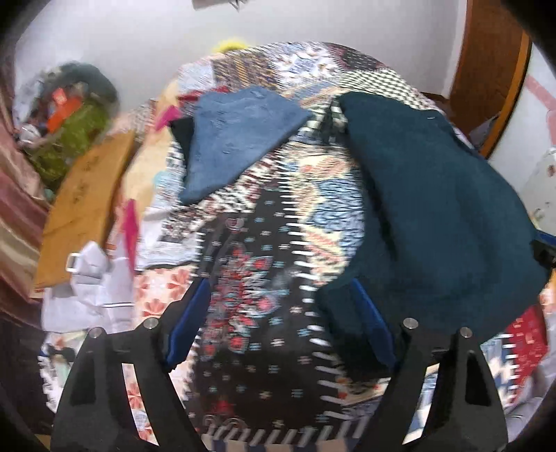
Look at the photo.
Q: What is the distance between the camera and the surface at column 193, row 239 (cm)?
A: 26.8
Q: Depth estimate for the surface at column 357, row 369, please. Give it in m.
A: 0.096
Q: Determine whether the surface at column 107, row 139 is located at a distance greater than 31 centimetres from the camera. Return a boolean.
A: True
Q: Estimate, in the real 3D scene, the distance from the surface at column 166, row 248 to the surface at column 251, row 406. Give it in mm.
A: 240
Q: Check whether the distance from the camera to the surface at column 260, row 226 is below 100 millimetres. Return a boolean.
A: False
